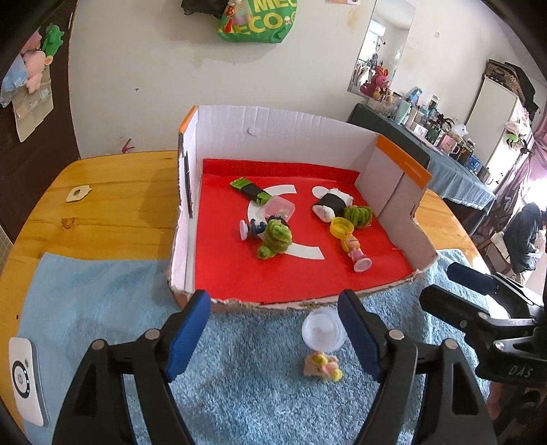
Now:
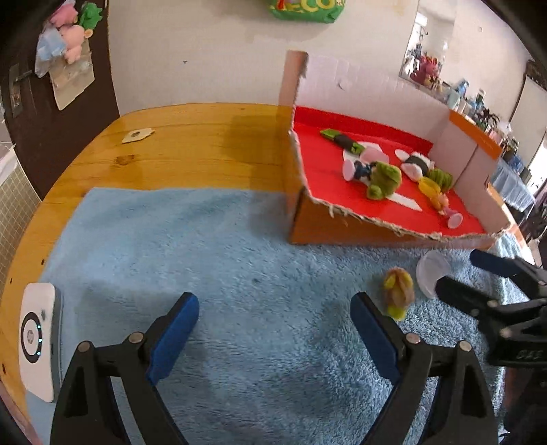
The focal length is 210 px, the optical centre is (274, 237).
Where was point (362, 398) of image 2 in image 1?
[244, 431]
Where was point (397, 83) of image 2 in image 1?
[313, 118]
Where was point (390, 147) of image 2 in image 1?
[308, 185]
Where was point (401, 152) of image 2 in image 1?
[320, 188]
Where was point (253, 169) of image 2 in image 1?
[162, 235]
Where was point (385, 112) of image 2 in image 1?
[301, 151]
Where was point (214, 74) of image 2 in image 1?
[164, 101]
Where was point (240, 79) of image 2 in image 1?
[188, 105]
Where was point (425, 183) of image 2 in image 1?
[336, 225]
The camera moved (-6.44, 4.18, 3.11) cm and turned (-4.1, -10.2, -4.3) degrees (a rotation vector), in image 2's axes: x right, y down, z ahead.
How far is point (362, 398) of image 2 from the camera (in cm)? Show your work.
Match in image 1: (244, 431)
Lens distortion: too large to triangulate
Estimated depth ≈ 8.8 cm
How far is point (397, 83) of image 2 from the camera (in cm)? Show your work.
Match in image 1: (313, 118)
Lens distortion: too large to triangulate
Estimated depth ≈ 19.9 cm
